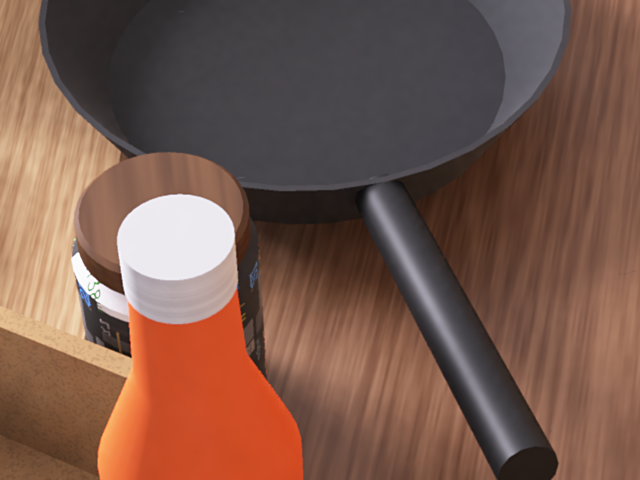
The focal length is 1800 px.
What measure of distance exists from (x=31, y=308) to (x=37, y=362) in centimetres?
10.3

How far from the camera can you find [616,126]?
81.9 cm

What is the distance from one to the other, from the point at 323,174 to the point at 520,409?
20.7cm

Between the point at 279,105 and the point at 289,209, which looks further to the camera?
the point at 279,105

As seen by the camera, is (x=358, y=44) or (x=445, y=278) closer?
(x=445, y=278)

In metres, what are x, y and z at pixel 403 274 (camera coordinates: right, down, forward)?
(0.032, 0.013, 0.692)

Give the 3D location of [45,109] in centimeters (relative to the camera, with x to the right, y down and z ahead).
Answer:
(-12.7, -6.0, 83.4)

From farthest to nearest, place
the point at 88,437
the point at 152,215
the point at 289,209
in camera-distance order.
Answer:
the point at 289,209 > the point at 88,437 > the point at 152,215

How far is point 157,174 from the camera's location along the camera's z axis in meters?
0.649

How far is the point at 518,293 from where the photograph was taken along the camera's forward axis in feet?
2.466

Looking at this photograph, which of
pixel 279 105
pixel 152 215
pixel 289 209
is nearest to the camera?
pixel 152 215

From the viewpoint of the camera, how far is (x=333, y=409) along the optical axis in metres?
0.712

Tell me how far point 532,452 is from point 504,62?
28.4cm

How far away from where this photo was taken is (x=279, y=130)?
0.815 metres

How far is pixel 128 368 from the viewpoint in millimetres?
631

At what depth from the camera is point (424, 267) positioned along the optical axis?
0.687 m

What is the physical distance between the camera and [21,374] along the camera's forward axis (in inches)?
26.05

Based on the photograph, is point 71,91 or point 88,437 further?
point 71,91

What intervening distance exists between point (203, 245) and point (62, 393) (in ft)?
0.709

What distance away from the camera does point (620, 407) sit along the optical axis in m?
0.710

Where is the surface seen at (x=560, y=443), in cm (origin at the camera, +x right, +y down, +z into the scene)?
(9.3, 7.9, 69.9)

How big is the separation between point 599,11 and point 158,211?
1.499ft

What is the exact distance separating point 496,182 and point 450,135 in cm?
3.3
